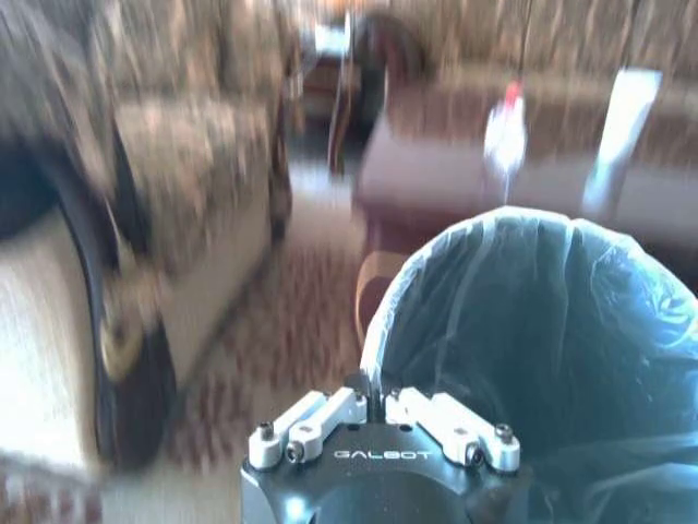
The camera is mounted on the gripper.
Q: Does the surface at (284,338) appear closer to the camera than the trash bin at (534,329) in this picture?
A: No
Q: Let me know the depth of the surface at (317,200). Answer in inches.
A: The z-distance from the camera to the surface at (317,200) is 69.5 in.
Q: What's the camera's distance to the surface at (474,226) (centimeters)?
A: Relative to the camera, the surface at (474,226) sits at a depth of 24.4 cm.
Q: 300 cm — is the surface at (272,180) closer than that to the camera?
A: Yes
